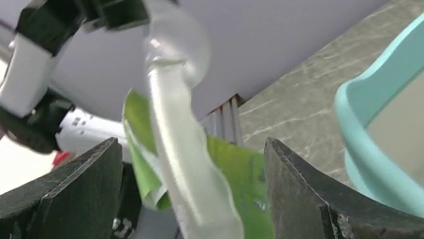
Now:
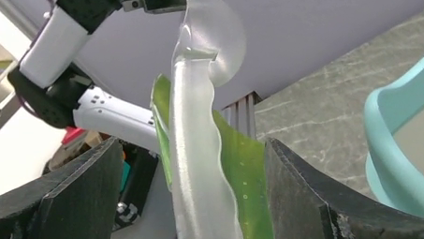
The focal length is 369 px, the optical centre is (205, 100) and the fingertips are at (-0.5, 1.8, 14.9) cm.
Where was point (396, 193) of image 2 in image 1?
[374, 184]
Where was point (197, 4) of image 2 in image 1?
[158, 16]
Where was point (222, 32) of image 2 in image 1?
[187, 39]
